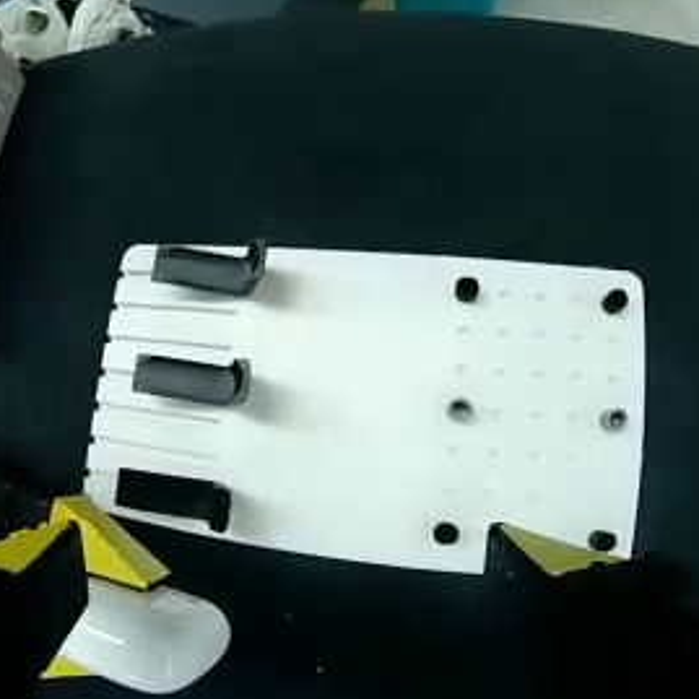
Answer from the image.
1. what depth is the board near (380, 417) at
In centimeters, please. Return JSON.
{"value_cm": 26.7}
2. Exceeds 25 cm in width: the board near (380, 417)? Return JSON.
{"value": false}
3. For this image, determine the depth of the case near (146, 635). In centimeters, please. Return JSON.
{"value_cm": 12.4}
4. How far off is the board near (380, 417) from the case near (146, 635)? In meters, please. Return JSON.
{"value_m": 0.169}
